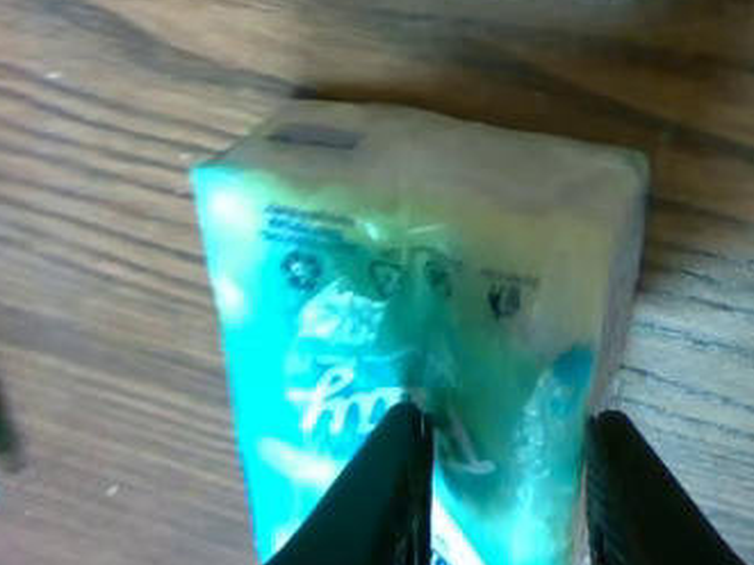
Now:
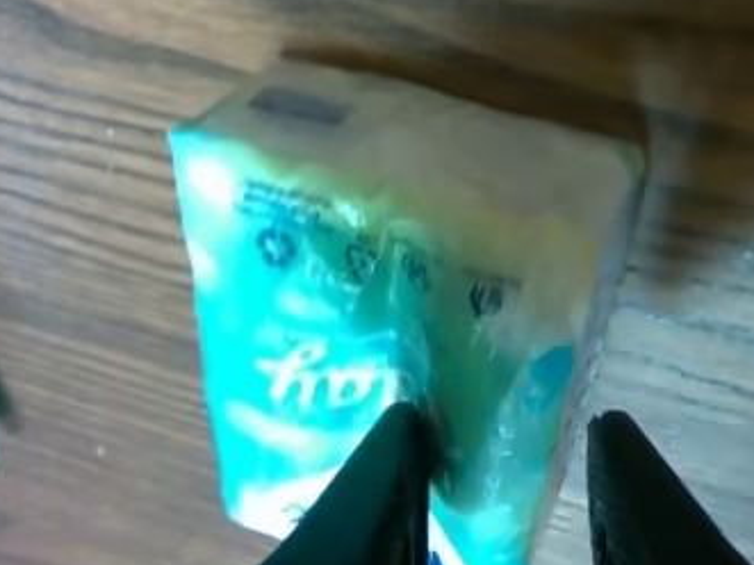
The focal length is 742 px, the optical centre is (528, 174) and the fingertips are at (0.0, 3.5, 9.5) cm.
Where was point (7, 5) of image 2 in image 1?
[94, 23]
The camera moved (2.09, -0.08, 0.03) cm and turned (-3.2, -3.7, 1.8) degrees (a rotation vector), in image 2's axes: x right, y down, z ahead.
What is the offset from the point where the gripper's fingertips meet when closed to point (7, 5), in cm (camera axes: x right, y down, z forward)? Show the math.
Match in image 1: (94, 23)
Lens distortion: small
Corrected for the turn = (94, 23) rotated by (3.2, 3.7, -1.8) degrees = (146, -2)
Shift in x = 146 - 7 = 139 px
Pixels from centre = 146 - 528 = -382 px
Depth = (focal length * move right - pixels from centre * move ahead) / shift = (742 * 2.09 - (-382) * 0.03) / 139 = (1550.78 - (-11.46)) / 139 = 1562.24 / 139 = 11.2 cm
Right of the camera = (x - centre x) * depth / focal length = (7 - 528) * 11.2 / 742 = -7.9 cm
Down from the camera = (y - centre y) * depth / focal length = (5 - 174) * 11.2 / 742 = -2.6 cm
Offset = (right, down, depth) - fingertips = (-7.9, -2.6, 11.2) - (0.0, 3.5, 9.5) = (-7.9, -6.1, 1.7) cm
Is that point where the fingertips would close? no
